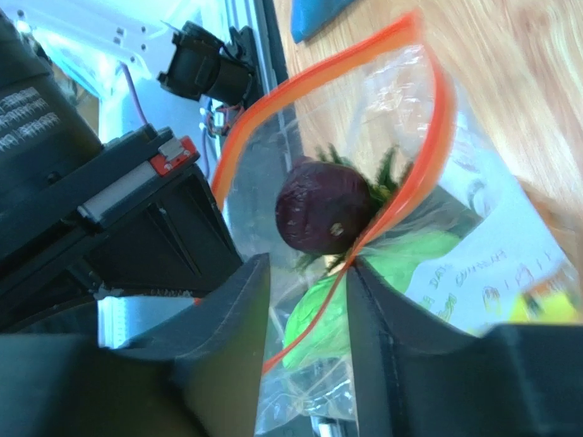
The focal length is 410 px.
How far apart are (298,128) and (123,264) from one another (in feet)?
1.265

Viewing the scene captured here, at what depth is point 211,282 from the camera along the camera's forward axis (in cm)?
20.3

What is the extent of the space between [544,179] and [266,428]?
0.395m

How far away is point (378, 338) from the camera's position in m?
0.081

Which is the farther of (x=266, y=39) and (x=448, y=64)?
(x=266, y=39)

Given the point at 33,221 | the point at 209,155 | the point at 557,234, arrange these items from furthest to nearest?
the point at 209,155
the point at 557,234
the point at 33,221

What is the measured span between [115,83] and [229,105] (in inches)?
21.79

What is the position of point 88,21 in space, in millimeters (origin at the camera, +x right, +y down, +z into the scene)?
(-206, -200, 419)

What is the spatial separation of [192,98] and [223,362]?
0.513 m

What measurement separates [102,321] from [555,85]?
2.927 feet

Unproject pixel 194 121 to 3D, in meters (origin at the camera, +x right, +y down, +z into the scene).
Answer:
(-0.168, -0.170, 0.718)

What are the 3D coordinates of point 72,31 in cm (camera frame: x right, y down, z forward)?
(-21.9, -18.8, 41.2)

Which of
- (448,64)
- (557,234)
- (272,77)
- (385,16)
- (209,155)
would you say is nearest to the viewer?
(557,234)

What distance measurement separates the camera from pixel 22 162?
142mm

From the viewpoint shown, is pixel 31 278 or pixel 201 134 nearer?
pixel 31 278

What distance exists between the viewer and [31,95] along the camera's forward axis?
0.479 ft

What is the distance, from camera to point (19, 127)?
5.58 inches

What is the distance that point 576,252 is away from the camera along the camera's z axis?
29.1cm

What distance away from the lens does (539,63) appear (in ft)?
1.073

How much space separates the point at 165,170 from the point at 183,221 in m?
0.033

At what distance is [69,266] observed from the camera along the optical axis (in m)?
0.154

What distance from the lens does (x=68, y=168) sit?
15.0 centimetres

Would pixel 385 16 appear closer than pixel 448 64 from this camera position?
No
